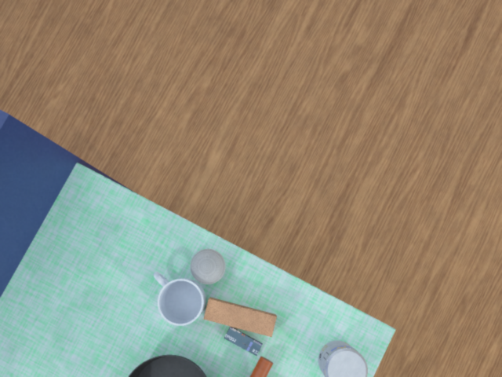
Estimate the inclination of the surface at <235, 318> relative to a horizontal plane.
around 0°
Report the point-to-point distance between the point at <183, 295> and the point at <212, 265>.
around 4 inches
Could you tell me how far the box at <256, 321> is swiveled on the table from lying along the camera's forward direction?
around 78°
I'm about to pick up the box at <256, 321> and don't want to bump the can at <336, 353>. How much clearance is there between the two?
around 4 inches
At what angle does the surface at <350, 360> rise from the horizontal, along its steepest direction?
around 0°
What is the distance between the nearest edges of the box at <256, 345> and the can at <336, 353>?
around 4 inches
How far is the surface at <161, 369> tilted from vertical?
around 90°
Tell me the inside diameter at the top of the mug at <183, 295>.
around 3 inches
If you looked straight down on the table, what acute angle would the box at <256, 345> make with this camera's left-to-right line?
around 28°
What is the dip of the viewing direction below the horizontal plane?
around 83°
